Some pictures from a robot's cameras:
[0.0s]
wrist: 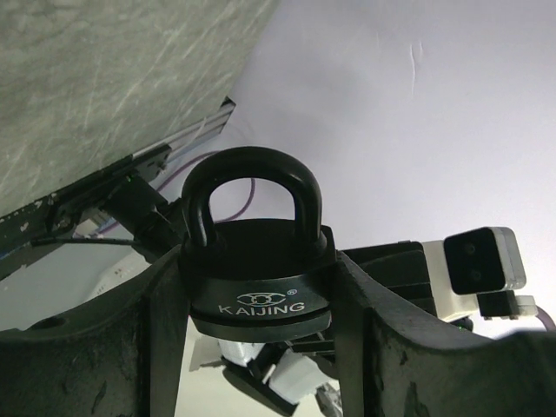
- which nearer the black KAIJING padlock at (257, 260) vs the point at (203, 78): the black KAIJING padlock at (257, 260)
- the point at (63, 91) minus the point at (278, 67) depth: -0.34 m
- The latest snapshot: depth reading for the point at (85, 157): 0.39 m
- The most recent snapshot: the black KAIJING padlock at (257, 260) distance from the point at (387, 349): 0.06 m
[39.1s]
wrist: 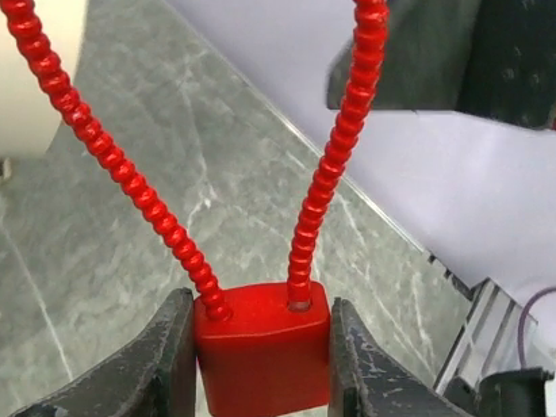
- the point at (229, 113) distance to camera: 0.74 m
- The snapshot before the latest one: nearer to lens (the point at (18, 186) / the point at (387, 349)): the point at (387, 349)
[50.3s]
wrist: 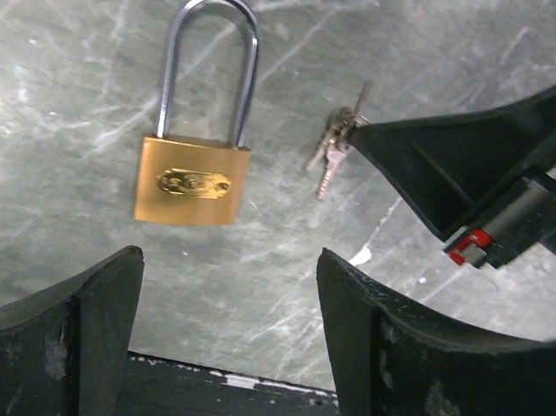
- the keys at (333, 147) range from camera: 0.24 m
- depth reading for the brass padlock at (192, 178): 0.19 m
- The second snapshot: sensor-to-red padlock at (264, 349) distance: 0.14 m
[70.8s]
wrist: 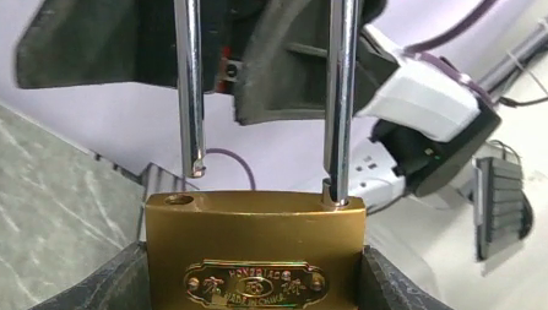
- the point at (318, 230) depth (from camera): 0.13 m
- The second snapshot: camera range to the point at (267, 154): 0.73 m
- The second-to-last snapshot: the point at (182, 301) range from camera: 0.24 m
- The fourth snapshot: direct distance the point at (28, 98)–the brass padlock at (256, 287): 0.72 m
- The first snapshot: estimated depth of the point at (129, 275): 0.79 m
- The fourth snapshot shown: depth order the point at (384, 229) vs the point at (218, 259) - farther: the point at (384, 229)
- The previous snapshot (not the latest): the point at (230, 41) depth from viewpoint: 0.18 m
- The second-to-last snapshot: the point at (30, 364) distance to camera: 0.07 m
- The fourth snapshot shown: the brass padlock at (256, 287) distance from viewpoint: 0.14 m
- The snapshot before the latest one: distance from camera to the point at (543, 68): 0.28 m
